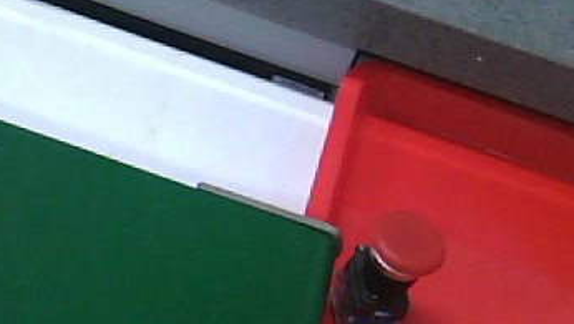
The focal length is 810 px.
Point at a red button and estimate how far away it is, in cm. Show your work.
Pixel: (410, 243)
Edge pixels: (375, 234), (445, 255)
Apparent size = sqrt((445 - 375)**2 + (255 - 234)**2) = 73 px
Real size ~ 3.5 cm
Depth = focal length * real size / apparent size = 810 * 3.5 / 73 = 38.8 cm
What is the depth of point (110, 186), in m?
0.407
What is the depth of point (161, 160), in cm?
51.2
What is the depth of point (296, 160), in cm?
53.3
